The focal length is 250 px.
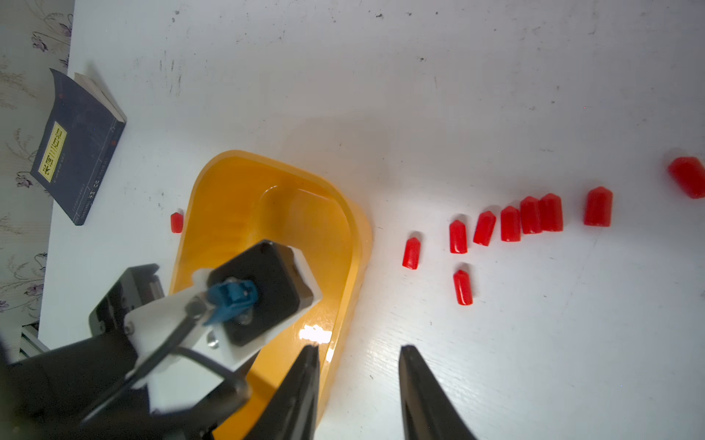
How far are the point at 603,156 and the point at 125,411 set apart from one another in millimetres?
297

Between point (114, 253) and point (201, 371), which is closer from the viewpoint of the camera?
point (201, 371)

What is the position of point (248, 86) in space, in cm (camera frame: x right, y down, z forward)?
(-11.4, -13.5, 27.0)

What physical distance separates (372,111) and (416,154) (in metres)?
0.054

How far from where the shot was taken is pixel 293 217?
244 millimetres

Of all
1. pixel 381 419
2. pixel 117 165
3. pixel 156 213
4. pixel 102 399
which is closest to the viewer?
pixel 102 399

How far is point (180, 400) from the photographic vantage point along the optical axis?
118mm

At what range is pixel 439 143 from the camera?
20.0 centimetres

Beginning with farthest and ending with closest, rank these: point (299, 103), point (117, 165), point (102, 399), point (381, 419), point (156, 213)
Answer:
point (117, 165)
point (156, 213)
point (299, 103)
point (381, 419)
point (102, 399)

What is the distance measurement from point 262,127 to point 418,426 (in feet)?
0.877

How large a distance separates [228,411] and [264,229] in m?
0.156

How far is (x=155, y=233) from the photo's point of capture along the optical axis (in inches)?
12.77

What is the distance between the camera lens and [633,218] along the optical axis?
0.158 metres

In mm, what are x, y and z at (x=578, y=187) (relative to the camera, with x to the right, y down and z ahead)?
(153, -20, 167)

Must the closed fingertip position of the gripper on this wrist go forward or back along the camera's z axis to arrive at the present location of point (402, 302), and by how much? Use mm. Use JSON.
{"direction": "forward", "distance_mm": 114}

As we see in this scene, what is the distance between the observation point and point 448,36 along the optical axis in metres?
0.198

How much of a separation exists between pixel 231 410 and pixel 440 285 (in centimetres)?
15.7

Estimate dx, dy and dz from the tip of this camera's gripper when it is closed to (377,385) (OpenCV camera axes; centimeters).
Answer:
(2.1, 8.5, 12.1)

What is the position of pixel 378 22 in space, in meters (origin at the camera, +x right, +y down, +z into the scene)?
(0.022, -0.162, 0.219)

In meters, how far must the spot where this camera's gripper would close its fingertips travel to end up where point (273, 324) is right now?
0.051

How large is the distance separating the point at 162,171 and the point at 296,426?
359 mm

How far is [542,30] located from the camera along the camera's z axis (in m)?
0.176

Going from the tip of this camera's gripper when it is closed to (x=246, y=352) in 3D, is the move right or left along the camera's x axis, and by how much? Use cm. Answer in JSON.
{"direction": "left", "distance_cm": 5.6}

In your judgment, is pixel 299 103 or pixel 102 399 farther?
pixel 299 103

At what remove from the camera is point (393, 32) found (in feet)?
0.702

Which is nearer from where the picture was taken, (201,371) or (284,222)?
(201,371)

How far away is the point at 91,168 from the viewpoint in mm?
365
